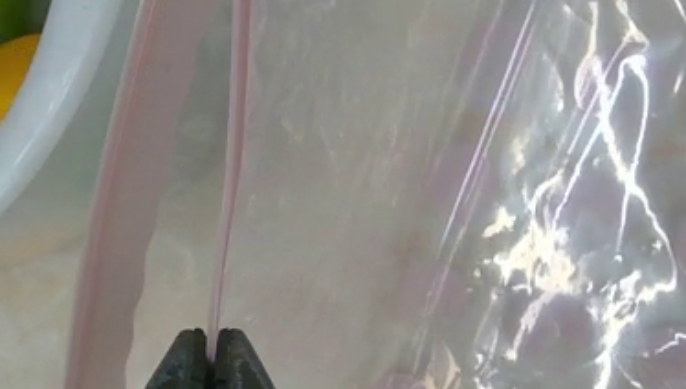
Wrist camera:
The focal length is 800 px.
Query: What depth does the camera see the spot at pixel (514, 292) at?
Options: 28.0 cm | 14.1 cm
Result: 28.0 cm
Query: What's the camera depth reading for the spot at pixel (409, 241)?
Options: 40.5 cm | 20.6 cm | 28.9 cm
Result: 28.9 cm
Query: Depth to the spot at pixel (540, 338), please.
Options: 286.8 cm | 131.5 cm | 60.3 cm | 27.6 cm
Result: 27.6 cm
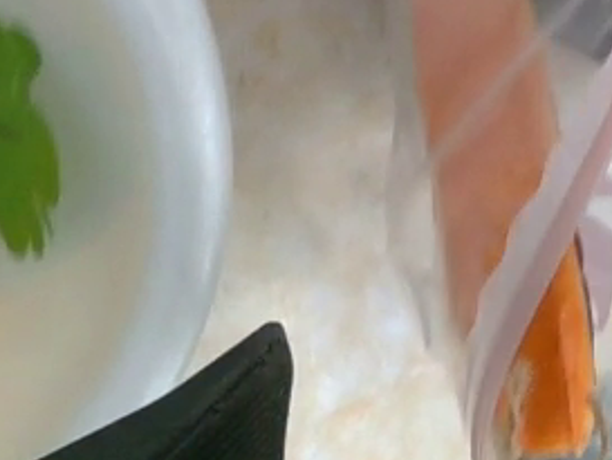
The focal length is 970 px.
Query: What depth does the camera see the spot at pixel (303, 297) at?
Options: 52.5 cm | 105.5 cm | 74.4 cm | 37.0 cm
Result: 37.0 cm
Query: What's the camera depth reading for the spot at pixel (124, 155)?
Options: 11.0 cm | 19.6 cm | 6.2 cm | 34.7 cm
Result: 19.6 cm
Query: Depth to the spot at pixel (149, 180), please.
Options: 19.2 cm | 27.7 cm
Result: 19.2 cm
